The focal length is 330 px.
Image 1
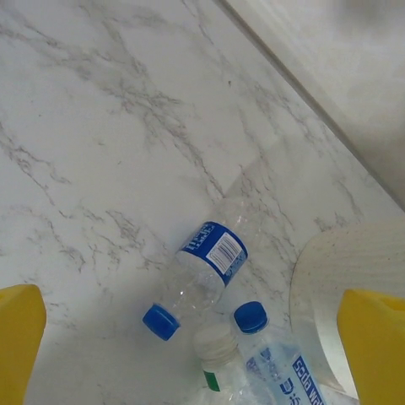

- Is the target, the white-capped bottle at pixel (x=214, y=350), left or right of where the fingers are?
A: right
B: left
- A
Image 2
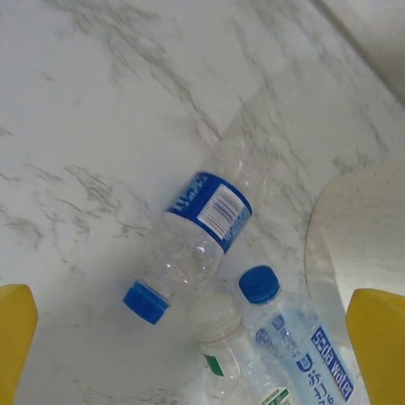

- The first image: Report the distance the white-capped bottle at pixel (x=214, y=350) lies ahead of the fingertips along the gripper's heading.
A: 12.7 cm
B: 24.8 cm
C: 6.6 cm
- A
